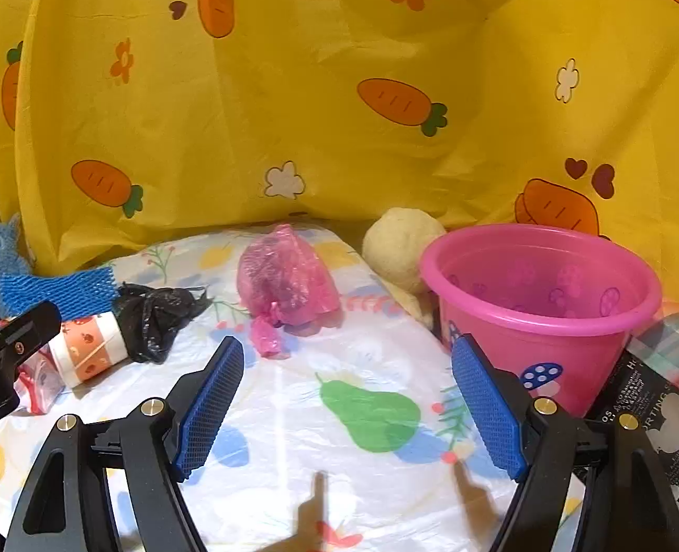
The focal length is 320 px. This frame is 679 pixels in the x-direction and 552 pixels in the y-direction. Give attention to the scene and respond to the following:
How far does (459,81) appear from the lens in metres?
0.479

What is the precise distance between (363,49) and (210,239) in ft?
1.385

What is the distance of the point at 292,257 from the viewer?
312 mm

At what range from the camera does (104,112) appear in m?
0.407

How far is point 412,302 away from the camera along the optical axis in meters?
0.489

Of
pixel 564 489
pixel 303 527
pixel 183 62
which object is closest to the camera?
pixel 564 489

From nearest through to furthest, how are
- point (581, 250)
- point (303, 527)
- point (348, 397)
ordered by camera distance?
1. point (303, 527)
2. point (348, 397)
3. point (581, 250)

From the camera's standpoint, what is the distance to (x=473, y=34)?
42.6 cm

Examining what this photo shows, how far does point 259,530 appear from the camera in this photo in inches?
5.73

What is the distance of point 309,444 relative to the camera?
0.206m

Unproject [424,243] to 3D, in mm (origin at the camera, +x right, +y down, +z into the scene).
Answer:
(126, -47, 467)

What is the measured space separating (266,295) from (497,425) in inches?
10.41

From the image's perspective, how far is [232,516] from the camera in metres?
0.153

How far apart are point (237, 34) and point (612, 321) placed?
0.527 metres

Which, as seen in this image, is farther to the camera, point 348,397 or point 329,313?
point 329,313

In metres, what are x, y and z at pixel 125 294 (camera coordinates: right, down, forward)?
(-0.253, 0.025, 0.322)

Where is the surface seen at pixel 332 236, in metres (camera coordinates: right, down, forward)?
(-0.012, -0.062, 0.513)

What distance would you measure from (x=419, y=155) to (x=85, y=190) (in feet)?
2.102

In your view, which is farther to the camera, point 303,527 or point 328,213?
point 328,213

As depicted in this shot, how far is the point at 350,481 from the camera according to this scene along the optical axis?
0.177 meters

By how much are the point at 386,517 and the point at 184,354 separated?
0.242 metres

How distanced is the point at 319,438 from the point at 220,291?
25.3cm

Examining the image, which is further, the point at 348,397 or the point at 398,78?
the point at 398,78
